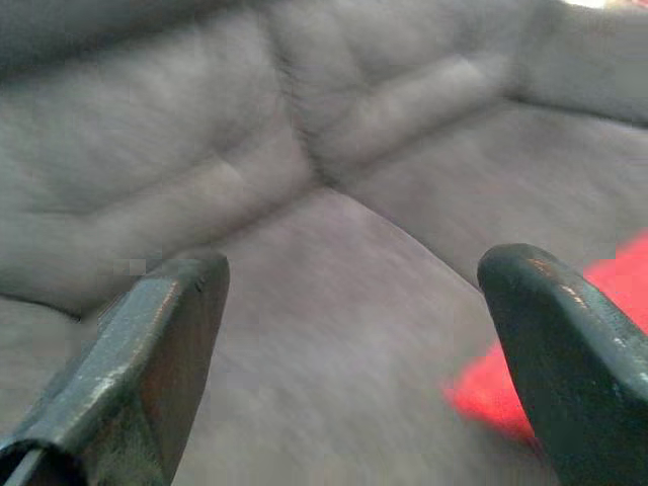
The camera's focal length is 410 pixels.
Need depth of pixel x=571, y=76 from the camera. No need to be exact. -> Roughly 33 inches.
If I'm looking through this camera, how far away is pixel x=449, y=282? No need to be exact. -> Roughly 20 inches.
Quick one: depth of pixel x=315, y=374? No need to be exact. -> Roughly 17 inches.
